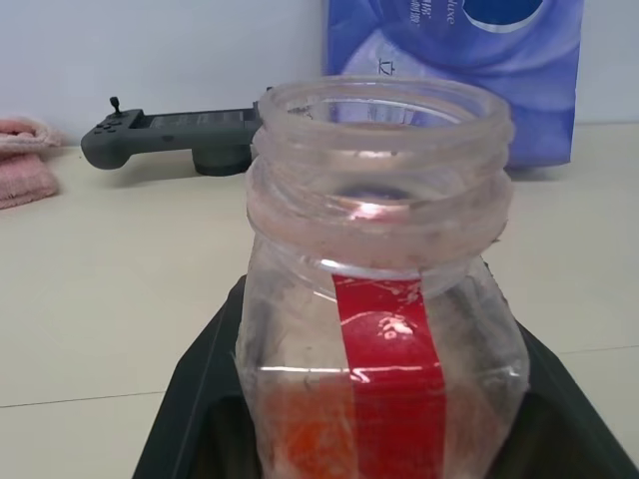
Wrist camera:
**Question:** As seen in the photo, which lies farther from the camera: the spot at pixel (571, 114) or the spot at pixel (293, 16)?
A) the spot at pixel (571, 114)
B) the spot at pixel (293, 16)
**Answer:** B

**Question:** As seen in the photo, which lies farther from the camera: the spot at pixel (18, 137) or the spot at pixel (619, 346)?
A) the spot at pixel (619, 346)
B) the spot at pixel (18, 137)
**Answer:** B

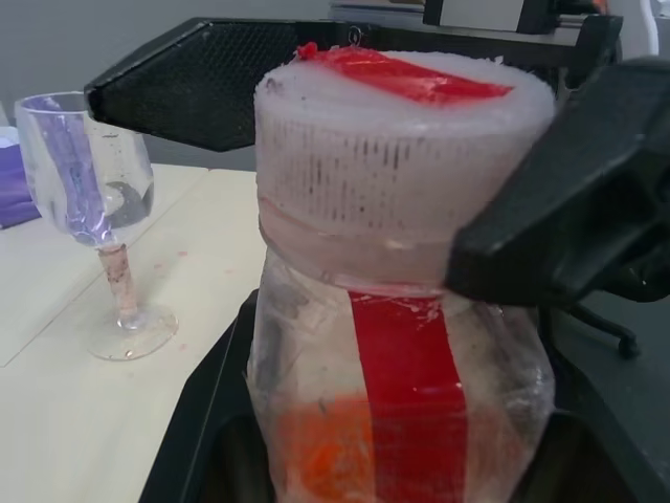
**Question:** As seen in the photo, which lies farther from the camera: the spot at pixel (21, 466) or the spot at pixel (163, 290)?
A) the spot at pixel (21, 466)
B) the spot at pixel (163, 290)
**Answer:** B

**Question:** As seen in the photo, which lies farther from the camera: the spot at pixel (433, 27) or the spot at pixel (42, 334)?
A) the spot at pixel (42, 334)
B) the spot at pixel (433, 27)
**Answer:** A

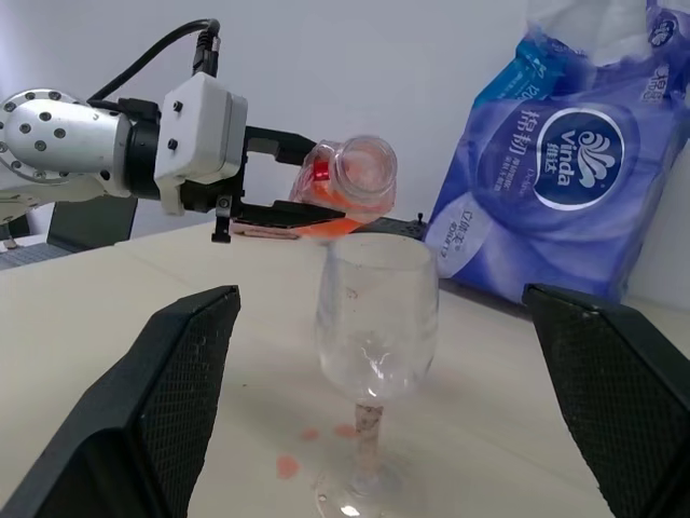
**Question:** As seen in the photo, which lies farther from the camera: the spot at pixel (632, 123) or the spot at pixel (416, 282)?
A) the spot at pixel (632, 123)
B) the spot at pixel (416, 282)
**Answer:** A

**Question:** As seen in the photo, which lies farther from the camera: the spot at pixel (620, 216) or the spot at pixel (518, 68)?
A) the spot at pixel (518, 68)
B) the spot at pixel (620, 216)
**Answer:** A

